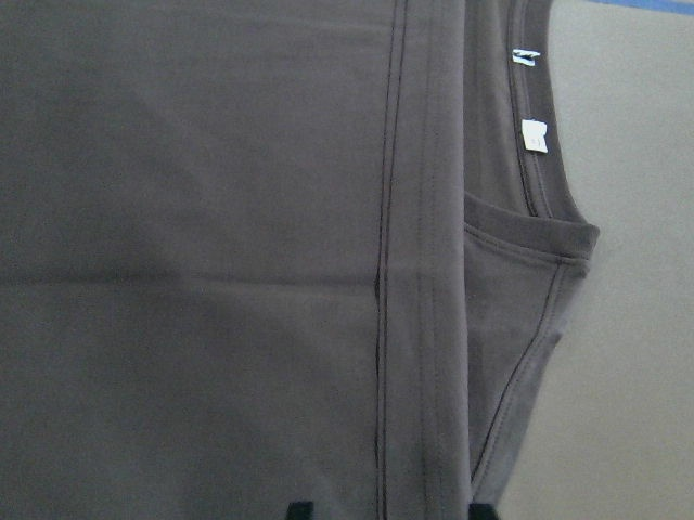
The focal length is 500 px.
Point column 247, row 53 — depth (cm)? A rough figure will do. Point column 247, row 53 lies at roughly 27 centimeters from the camera.
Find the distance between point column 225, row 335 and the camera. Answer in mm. Looking through the camera, point column 225, row 335 is about 217 millimeters away.
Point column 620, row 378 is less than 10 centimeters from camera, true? No
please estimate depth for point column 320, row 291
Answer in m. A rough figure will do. Seen from the camera, point column 320, row 291 lies at a depth of 0.23 meters.
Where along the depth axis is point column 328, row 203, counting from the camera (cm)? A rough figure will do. The depth of point column 328, row 203 is 24 centimeters.
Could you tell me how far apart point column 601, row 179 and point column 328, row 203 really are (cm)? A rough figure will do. Measured point to point, point column 601, row 179 and point column 328, row 203 are 14 centimeters apart.
